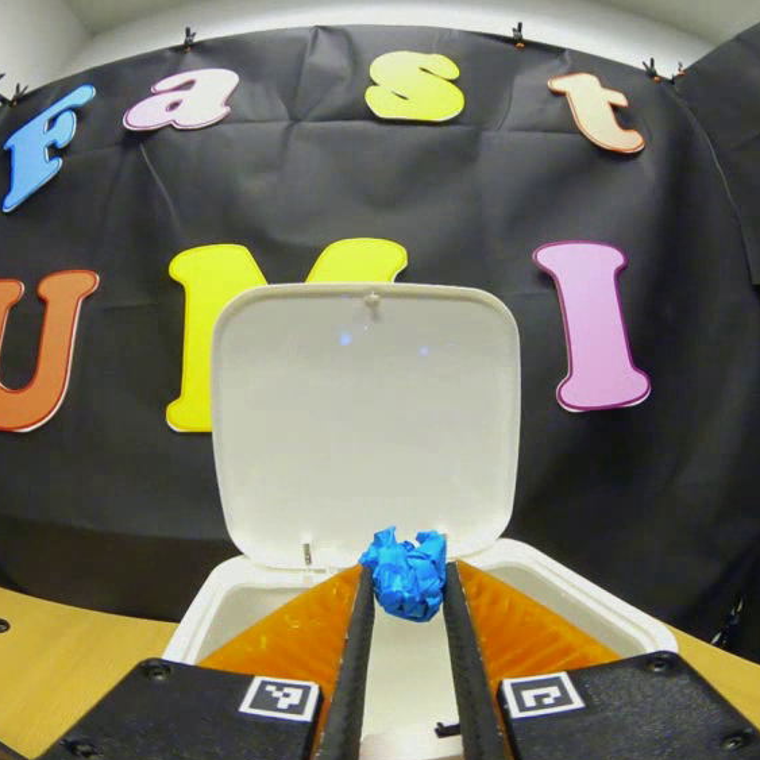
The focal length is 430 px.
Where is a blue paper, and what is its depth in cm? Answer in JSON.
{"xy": [408, 564], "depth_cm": 14.4}
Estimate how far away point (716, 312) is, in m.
0.623
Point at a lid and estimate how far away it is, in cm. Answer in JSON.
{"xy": [366, 369], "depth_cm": 24.8}
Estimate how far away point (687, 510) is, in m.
0.586
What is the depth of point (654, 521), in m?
0.595
